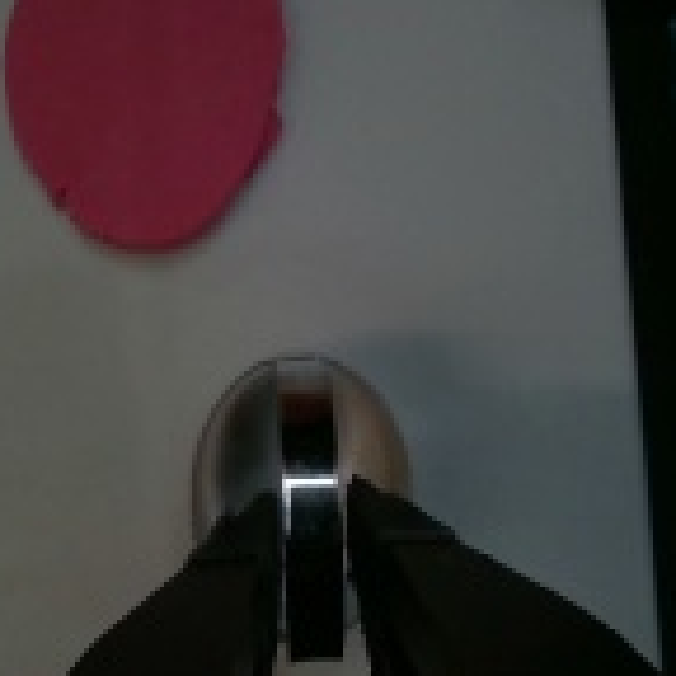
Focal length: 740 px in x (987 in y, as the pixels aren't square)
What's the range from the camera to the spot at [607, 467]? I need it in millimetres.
214 mm
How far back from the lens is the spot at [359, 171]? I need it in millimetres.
216 mm
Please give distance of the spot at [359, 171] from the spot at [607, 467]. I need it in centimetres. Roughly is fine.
9 cm
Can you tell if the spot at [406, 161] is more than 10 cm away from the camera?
yes
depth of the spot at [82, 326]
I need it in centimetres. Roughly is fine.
21 cm
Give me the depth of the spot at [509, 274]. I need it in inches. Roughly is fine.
9 in
